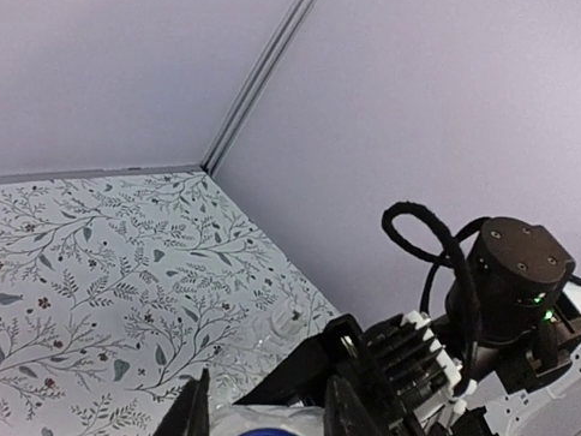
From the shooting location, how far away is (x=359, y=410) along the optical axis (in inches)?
3.16

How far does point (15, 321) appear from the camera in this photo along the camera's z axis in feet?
1.280

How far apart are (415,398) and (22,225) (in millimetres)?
562

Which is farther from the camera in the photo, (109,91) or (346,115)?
(346,115)

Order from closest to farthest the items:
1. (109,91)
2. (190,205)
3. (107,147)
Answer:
(109,91), (107,147), (190,205)

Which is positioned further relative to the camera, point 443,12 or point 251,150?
point 251,150

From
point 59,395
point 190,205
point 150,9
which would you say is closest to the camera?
point 59,395

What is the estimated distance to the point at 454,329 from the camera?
0.212 m

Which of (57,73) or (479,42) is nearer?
(57,73)

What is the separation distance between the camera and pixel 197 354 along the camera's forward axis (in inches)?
20.48

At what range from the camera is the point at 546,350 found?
23.4 cm

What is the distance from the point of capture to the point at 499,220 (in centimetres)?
23.0

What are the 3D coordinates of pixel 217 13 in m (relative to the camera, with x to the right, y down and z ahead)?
(-0.127, -0.364, 0.661)

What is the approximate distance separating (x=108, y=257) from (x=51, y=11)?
361 mm

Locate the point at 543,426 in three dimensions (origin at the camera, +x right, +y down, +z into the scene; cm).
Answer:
(51.2, 42.6, 65.1)

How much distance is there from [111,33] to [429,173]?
59.3 centimetres

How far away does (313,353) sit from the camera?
0.689ft

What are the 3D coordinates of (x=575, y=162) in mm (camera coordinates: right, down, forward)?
(488, -85, 580)

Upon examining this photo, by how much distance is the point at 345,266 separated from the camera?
0.837 meters

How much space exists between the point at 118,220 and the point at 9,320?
0.274m

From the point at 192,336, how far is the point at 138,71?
438mm

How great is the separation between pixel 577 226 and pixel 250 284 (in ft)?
1.917

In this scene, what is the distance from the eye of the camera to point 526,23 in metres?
0.584
